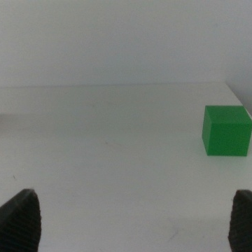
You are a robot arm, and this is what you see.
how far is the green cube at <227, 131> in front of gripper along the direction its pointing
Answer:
About 27.5cm along the axis.
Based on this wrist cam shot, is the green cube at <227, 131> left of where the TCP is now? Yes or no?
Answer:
No
